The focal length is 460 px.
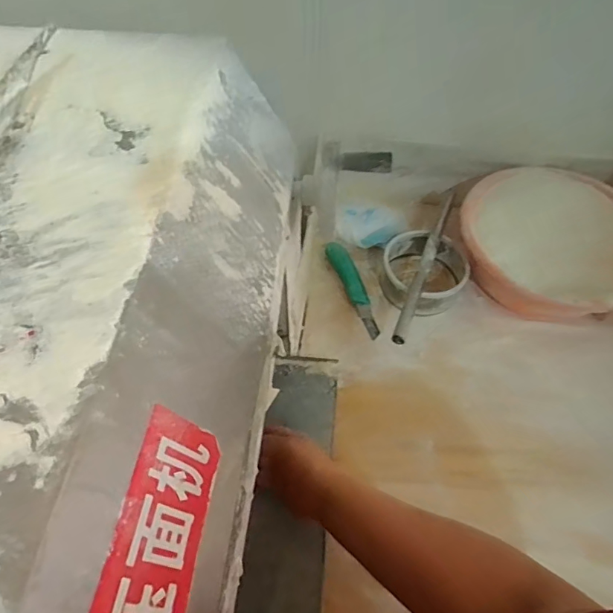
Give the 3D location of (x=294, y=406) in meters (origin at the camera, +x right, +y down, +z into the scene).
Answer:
(-0.015, 0.133, 0.617)

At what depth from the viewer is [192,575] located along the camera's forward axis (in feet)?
0.804

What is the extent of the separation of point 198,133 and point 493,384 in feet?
1.659

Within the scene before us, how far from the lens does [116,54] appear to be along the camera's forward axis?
369mm

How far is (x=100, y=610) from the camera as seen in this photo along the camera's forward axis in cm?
19.7

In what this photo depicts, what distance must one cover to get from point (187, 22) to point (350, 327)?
0.504 metres

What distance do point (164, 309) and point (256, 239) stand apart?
120 mm

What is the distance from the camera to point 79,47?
1.233 ft

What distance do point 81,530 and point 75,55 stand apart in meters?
0.351

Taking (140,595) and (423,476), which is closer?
(140,595)

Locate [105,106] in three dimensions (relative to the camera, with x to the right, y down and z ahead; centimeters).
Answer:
(-14.6, -14.5, 33.5)

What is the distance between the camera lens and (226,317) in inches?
12.33

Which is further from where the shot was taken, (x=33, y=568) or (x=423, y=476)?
(x=423, y=476)

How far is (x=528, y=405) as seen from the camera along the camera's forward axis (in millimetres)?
615

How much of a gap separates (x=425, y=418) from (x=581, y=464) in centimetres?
20.6

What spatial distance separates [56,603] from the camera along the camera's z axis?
0.184 m

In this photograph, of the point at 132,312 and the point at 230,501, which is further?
the point at 230,501

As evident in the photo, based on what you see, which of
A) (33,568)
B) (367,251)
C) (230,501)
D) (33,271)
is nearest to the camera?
(33,568)

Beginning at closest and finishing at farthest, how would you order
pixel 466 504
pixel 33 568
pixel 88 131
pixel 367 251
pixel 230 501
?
pixel 33 568 → pixel 230 501 → pixel 88 131 → pixel 466 504 → pixel 367 251

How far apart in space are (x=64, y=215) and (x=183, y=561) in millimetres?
207

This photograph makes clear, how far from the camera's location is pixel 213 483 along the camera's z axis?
27.2cm

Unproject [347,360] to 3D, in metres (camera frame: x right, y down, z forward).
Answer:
(0.058, 0.076, 0.654)

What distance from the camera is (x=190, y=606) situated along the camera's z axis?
0.241 metres
